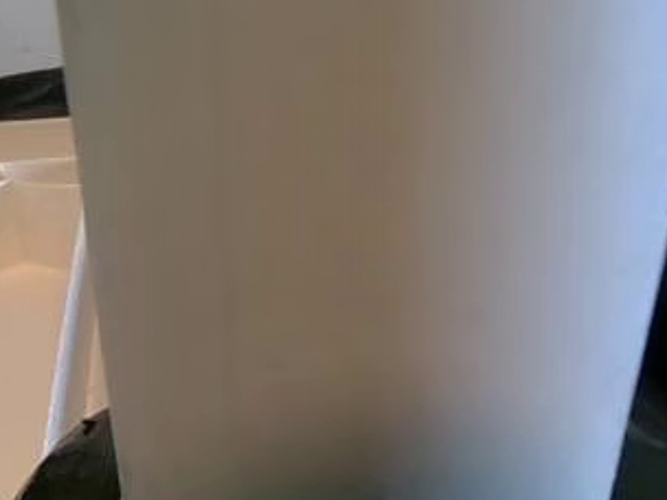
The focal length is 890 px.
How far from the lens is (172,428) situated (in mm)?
55

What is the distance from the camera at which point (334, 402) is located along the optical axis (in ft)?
0.169

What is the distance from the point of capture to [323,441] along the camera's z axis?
0.170 ft

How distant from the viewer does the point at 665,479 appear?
6.8 cm

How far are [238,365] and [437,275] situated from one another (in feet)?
0.042

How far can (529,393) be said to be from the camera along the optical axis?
53mm

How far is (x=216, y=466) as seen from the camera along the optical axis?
5.4 centimetres

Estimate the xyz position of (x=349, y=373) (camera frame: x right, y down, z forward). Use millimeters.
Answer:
(1, 7, 51)

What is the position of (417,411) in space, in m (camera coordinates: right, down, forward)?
(0.005, 0.009, 0.051)

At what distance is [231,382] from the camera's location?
0.173ft

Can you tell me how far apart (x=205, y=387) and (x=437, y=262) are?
16mm

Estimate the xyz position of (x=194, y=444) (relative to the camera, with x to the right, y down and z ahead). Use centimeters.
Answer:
(-0.9, 1.2, 5.4)

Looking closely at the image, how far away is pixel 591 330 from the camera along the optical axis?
0.055 meters

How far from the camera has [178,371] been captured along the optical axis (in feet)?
0.177
